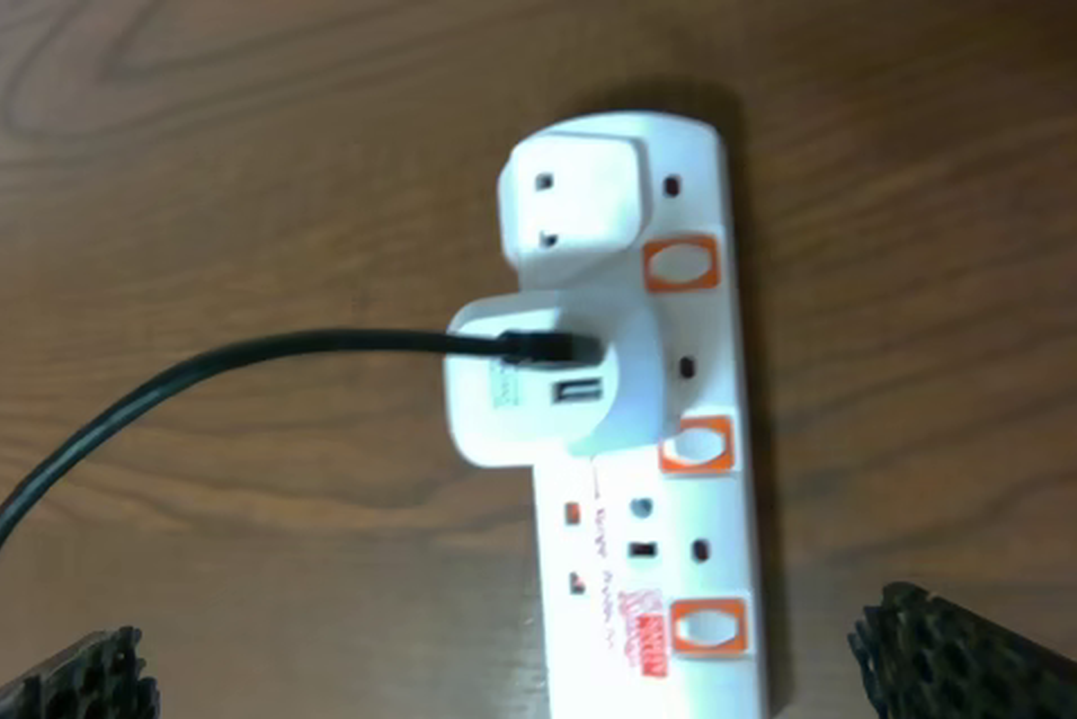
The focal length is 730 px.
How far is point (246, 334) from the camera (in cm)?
33.6
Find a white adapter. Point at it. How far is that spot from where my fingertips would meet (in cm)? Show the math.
Where the fingertips would meet: at (473, 671), depth ≈ 9.5 cm
White adapter: at (625, 429), depth ≈ 19.3 cm
Ahead = object depth − fingertip depth = 19.3 − 9.5 = 9.8 cm
Right of the fingertips ≈ 4.0 cm
Down from the fingertips ≈ -2.8 cm
Distance = √(ahead² + right² + down²) = √(9.8² + 4.0² + (-2.8)²) = 10.9 cm
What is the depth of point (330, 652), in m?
0.315
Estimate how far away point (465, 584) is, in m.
0.281
